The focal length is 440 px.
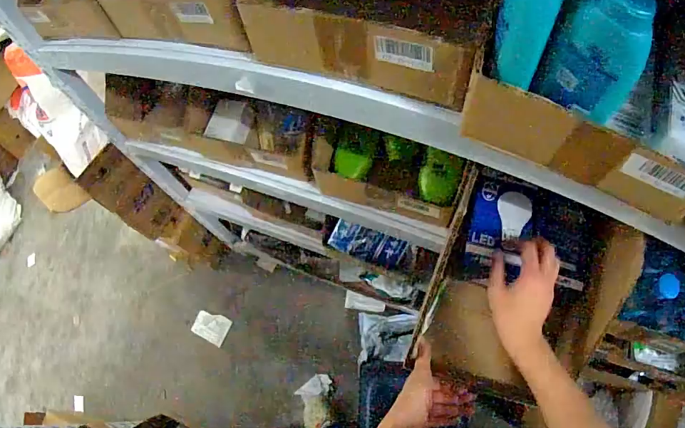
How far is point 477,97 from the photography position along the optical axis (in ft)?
0.988

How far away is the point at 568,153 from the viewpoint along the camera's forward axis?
0.980 ft

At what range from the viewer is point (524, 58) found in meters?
0.261

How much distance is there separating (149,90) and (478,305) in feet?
2.087

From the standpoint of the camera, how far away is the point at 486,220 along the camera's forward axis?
542mm

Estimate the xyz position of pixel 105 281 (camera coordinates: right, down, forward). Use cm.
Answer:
(-95.9, 21.0, 155.7)

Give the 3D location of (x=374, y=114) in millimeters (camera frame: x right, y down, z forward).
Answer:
(26, -91, 389)

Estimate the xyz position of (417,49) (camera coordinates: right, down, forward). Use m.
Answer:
(0.050, -0.126, 0.312)

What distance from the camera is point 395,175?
634 mm

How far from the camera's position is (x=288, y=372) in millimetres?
1331

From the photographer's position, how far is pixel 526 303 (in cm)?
41.1

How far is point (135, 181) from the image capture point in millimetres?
1018

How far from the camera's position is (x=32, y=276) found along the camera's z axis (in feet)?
5.170
